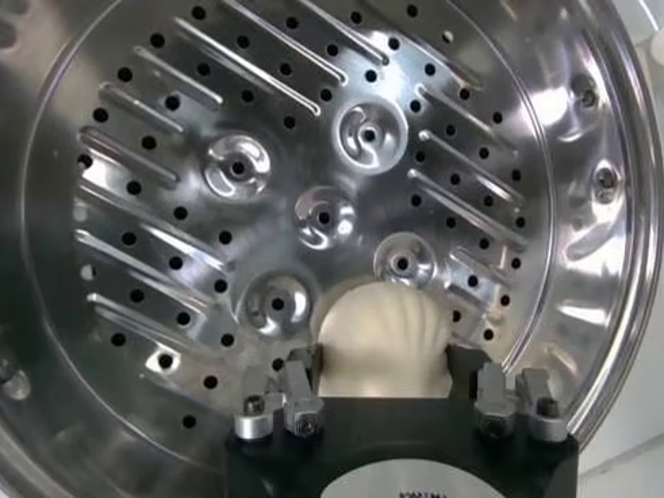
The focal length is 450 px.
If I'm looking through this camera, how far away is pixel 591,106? 217 mm
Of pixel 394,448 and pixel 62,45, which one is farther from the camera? Pixel 62,45
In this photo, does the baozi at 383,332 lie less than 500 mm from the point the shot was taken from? Yep
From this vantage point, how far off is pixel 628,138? 204 mm
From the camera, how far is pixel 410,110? 249 mm
